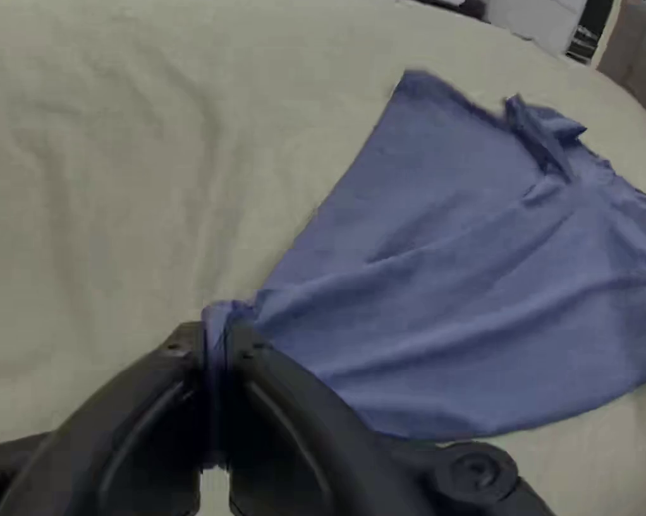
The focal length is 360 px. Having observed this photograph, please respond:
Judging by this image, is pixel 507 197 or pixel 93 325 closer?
pixel 93 325

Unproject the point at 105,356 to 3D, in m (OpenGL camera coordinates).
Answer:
(-0.104, -0.056, -0.157)

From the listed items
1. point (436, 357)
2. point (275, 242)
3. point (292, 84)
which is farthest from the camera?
point (292, 84)

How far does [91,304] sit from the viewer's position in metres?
0.168

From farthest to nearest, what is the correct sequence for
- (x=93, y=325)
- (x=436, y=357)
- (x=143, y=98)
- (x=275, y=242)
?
1. (x=143, y=98)
2. (x=275, y=242)
3. (x=436, y=357)
4. (x=93, y=325)

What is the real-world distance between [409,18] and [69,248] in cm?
80.1

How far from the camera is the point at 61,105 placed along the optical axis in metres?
0.247

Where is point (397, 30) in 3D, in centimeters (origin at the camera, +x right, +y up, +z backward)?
(16.7, 41.2, -58.7)

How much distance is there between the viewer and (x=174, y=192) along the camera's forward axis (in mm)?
228

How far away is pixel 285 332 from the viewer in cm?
18.2

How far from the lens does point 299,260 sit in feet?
0.741

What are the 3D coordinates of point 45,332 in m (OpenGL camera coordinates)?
(-0.140, -0.049, -0.150)

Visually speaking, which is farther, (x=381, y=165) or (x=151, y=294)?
(x=381, y=165)

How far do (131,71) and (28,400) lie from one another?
332 millimetres

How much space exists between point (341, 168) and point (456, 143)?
0.148 metres

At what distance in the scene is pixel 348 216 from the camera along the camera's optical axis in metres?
0.257

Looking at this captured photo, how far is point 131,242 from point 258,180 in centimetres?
10.4

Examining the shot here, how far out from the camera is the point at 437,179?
307mm

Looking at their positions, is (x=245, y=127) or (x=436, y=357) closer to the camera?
(x=436, y=357)

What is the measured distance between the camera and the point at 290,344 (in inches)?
6.97

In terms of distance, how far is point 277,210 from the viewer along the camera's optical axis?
246 millimetres

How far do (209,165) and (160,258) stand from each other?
3.56 inches

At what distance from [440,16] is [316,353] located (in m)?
0.951
